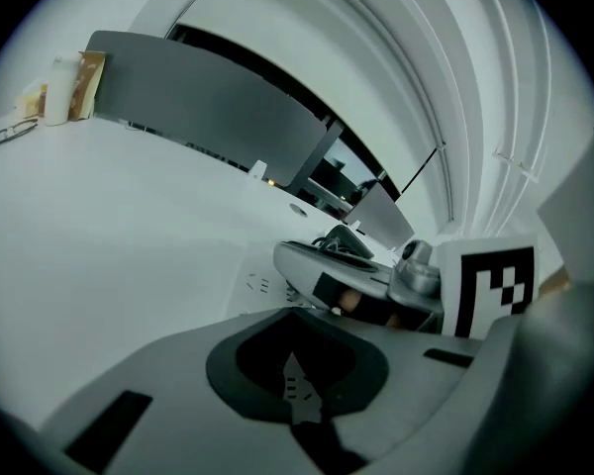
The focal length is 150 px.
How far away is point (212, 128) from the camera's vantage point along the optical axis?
30.7cm

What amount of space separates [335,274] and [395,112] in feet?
3.620

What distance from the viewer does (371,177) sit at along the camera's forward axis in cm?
107.5

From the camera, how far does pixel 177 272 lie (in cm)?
11.9

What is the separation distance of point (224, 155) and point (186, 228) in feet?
1.015

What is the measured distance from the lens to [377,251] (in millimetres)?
763

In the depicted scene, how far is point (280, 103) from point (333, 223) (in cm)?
46.0

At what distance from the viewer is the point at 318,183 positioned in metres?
1.463

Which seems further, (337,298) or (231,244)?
(231,244)

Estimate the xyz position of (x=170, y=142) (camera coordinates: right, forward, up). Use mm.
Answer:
(-335, 281, 255)

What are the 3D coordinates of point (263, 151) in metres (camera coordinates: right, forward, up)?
(-0.096, 0.395, 0.252)

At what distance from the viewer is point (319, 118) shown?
2.172 ft

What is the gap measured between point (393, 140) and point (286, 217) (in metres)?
0.952

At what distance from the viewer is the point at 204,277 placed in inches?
5.33

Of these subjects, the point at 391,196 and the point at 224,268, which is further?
the point at 391,196

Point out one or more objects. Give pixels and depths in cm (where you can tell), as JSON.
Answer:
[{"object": "white power strip", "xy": [256, 281], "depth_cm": 17.7}, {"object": "grey partition", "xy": [204, 93]}]

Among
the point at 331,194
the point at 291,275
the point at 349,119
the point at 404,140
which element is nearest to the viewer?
the point at 291,275

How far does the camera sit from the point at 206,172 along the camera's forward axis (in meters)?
0.290
